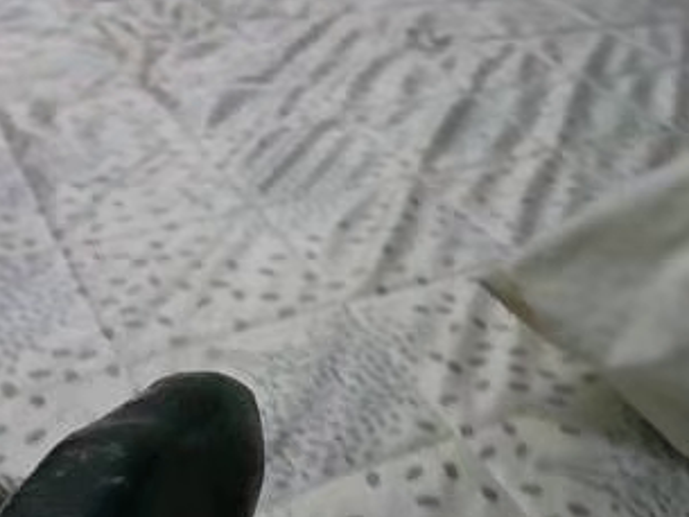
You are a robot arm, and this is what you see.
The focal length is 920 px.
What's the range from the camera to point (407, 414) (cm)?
From the lens, point (407, 414) is about 35.7 centimeters away.

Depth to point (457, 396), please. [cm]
Seen from the camera, point (457, 396) lies at a depth of 36.5 centimeters.

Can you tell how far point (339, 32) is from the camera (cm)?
The estimated depth of point (339, 32) from the camera is 73.3 centimeters.

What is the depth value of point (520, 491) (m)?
The z-distance from the camera to point (520, 491) is 0.320 meters.

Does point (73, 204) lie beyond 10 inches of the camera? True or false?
true

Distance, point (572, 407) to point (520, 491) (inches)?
The Euclidean distance from point (572, 407) to point (520, 491) measures 2.1 inches.

